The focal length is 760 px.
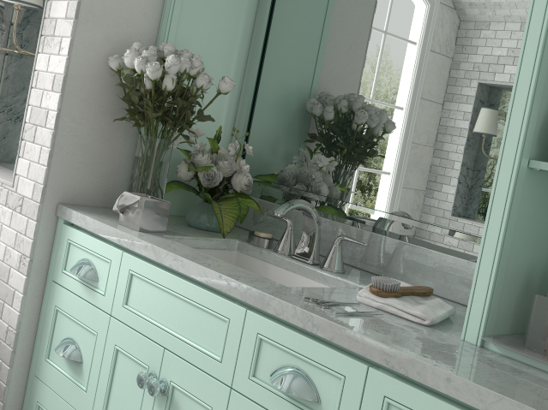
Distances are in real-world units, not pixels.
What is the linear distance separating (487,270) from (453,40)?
0.92 metres

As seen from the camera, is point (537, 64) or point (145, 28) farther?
point (145, 28)

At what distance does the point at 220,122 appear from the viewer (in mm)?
3091

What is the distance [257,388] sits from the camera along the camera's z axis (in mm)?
1938

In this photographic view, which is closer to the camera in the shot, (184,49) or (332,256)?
(332,256)

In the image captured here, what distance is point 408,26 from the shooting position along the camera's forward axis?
2573 millimetres

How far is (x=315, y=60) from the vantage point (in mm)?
2866

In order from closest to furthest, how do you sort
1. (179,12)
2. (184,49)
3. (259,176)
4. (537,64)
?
(537,64)
(184,49)
(179,12)
(259,176)

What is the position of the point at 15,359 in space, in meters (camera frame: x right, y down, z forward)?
(-0.93, 0.56, 2.74)

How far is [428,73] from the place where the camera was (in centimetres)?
250

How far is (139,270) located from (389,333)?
0.88 metres

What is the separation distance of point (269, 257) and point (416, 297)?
0.64 meters

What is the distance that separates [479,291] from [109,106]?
155cm

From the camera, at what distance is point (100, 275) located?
98.4 inches

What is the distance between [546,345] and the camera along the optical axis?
4042 mm

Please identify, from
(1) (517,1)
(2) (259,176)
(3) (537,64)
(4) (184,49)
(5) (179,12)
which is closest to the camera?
(3) (537,64)

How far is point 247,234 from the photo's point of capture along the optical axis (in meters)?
2.91

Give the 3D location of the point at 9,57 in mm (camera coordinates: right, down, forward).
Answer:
(-1213, -673, 3376)

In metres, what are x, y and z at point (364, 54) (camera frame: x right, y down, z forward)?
(0.32, -0.54, 2.70)

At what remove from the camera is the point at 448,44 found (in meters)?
2.46

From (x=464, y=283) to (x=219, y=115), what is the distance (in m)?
1.23

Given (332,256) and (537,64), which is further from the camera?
(332,256)

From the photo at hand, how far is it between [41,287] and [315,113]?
119 centimetres
